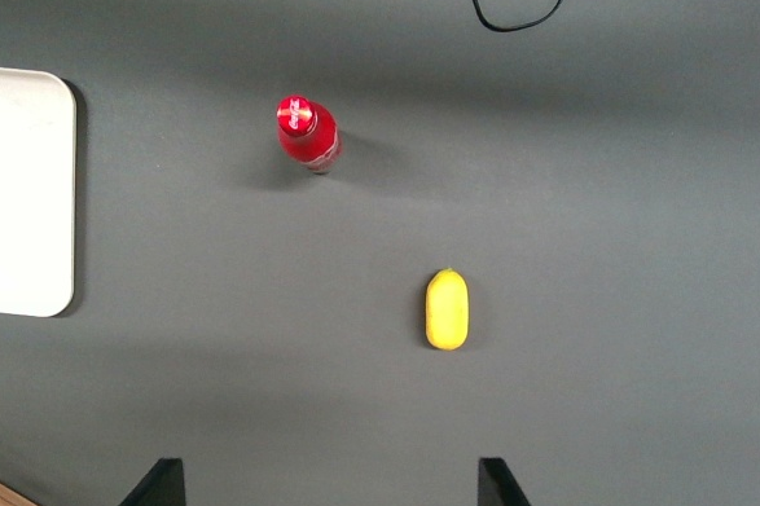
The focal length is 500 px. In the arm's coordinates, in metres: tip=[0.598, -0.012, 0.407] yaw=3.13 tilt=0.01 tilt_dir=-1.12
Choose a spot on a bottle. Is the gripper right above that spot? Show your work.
Bottle: at (308, 133)
Going straight down, the gripper lands at: (351, 299)
Gap right in the image ≈ -0.027 m
Gap up in the image ≈ 0.151 m
Image right, in the arm's axes = (cos(yaw), sin(yaw)) = (cos(3.13), sin(3.13)) = (-1.000, 0.012)
Image up, in the arm's axes = (-sin(yaw), cos(yaw)) = (-0.012, -1.000)
Move = gap right × image right + gap up × image up = -0.027 × (-1.000, 0.012) + 0.151 × (-0.012, -1.000) = (0.025, -0.151) m
Target = tip + move = (0.598, -0.012) + (0.025, -0.151) = (0.623, -0.163) m
Distance to move = √(0.025² + (-0.151)²) = 0.153 m
Lined up (within 0.02 m)? 0.153 ≥ 0.02, so no
